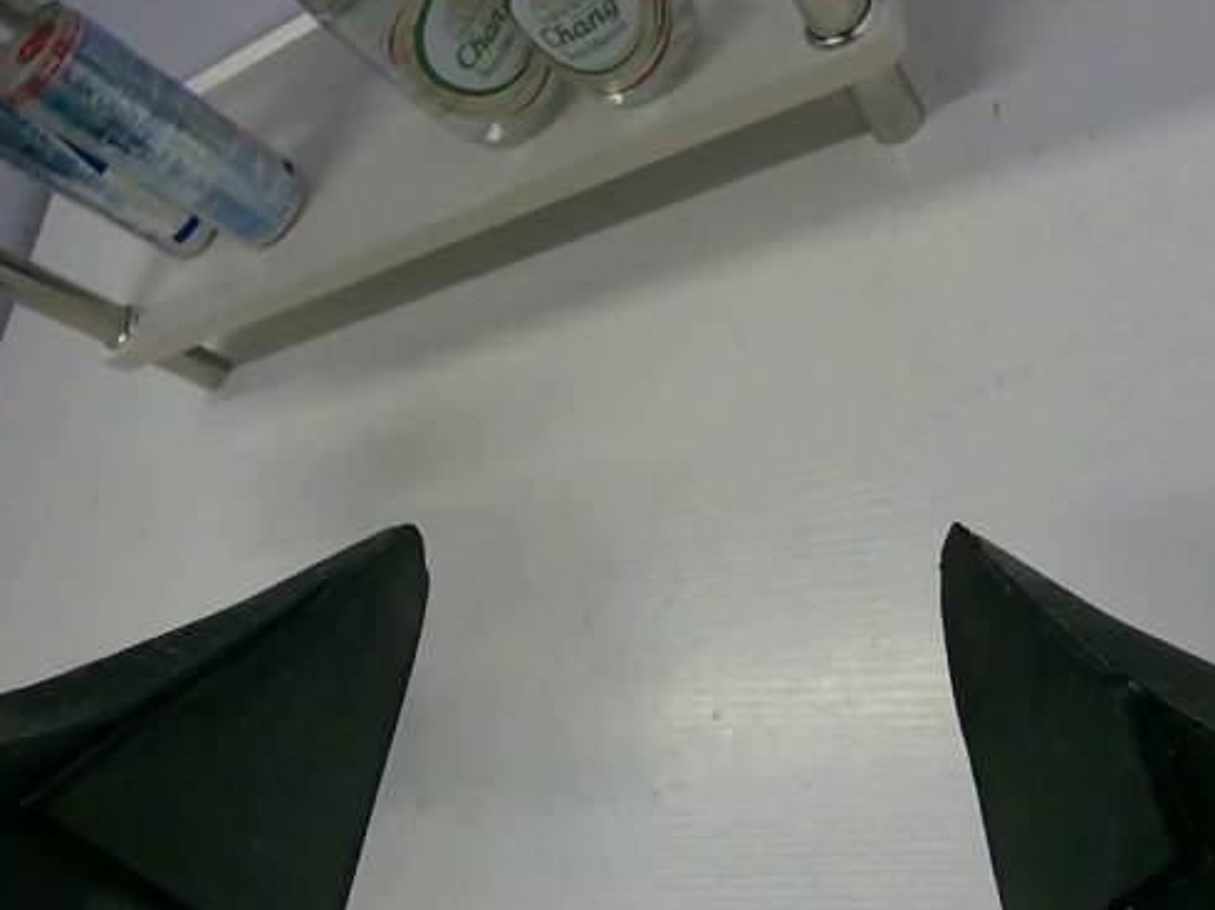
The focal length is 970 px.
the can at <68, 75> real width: 4.9 cm
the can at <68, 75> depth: 42.3 cm
